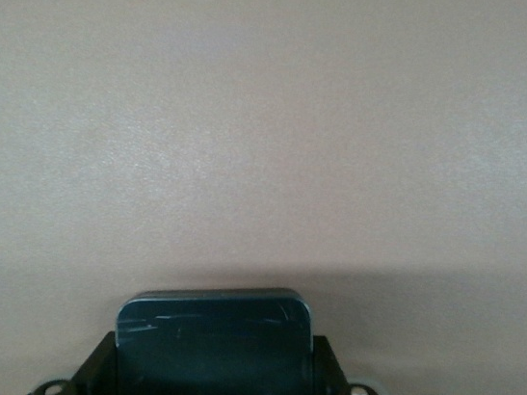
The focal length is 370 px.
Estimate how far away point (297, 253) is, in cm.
15.5
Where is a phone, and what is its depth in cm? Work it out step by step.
Location: (220, 358)
Edge pixels: (118, 366), (311, 366)
Size in pixels = 311 - 118 = 193 px
Actual size ≈ 7.2 cm
Depth = focal length · actual size / size in pixels = 370 · 7.2 / 193 = 13.8 cm
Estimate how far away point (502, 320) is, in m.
0.15
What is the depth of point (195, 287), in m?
0.15
